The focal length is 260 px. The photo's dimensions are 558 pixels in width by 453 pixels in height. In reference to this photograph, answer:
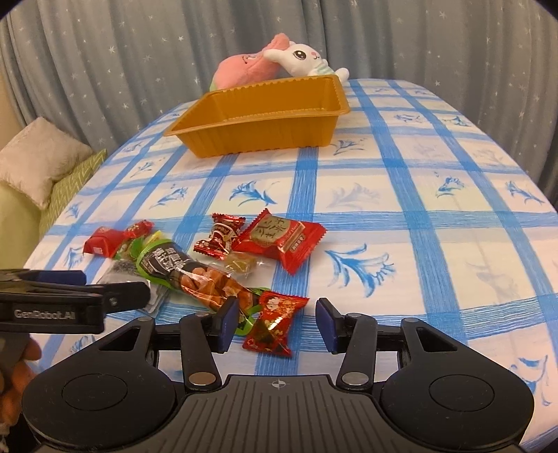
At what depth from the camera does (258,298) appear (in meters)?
0.17

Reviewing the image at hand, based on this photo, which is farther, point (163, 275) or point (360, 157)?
point (360, 157)

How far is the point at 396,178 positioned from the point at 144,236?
11.47 inches

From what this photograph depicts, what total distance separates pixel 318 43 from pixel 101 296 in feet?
2.75

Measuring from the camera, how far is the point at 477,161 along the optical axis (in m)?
0.28

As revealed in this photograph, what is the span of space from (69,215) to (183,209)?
270 millimetres

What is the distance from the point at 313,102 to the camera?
1.465 feet

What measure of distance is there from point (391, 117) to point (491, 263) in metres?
0.34

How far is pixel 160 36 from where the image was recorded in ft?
2.05

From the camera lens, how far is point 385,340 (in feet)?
0.27

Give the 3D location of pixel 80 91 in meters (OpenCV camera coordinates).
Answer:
(-0.877, -0.665, 0.760)

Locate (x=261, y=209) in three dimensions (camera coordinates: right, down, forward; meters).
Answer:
(-0.018, -0.033, 0.271)

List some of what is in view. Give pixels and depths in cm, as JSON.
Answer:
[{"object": "red square packet", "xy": [284, 240], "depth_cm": 19.6}, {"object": "dark red twist candy", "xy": [219, 237], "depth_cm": 23.0}, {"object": "long sausage pack", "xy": [206, 278], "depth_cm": 17.4}]

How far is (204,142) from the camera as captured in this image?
0.36m

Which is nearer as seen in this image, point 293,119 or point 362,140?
point 293,119

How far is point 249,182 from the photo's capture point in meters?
0.32

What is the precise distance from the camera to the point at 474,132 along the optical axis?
0.34 m

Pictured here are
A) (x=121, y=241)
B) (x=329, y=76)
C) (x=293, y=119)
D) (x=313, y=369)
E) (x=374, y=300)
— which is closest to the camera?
(x=313, y=369)
